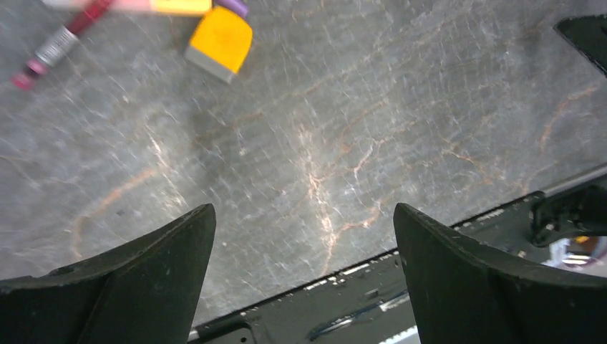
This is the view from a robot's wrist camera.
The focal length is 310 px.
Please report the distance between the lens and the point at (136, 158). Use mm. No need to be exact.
Approximately 270 millimeters
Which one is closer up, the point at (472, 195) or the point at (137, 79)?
The point at (137, 79)
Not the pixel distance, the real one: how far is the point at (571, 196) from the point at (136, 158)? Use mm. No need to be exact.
Approximately 558 millimeters
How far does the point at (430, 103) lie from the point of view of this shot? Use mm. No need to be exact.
Approximately 351 millimeters
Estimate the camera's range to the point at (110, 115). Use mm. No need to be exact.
Approximately 257 millimeters
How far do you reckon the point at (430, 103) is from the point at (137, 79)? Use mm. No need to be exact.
Approximately 298 millimeters
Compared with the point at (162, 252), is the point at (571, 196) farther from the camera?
Yes
